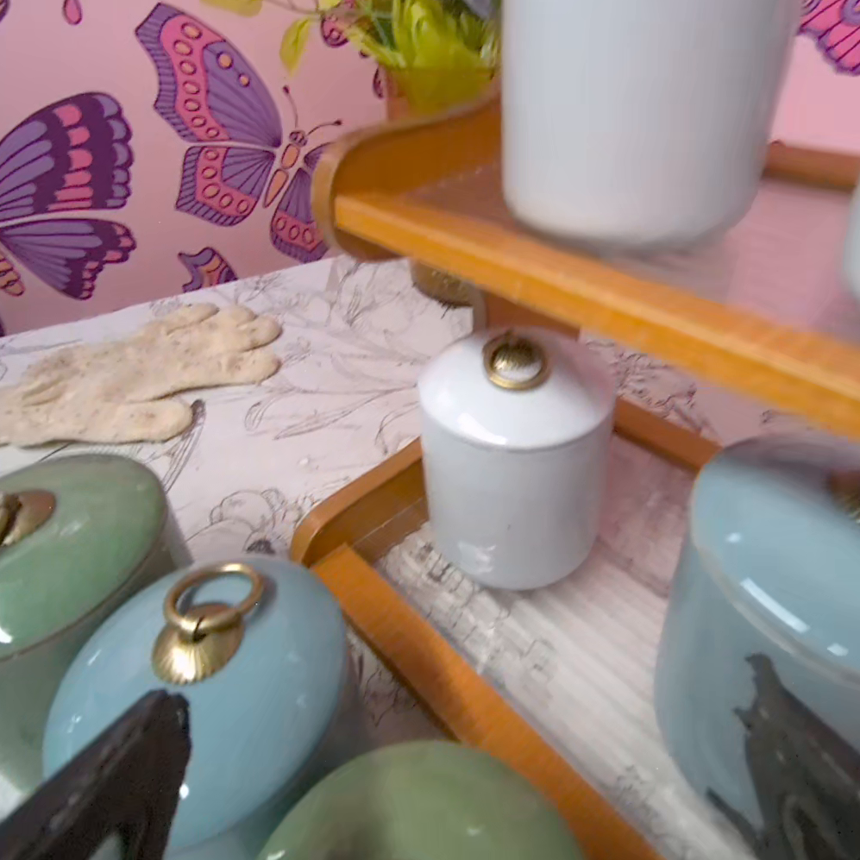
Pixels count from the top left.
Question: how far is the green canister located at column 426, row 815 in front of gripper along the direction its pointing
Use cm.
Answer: 0.9

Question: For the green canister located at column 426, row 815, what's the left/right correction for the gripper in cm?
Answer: left by 0.8

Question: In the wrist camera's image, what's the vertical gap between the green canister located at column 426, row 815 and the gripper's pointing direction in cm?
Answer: down by 3.9

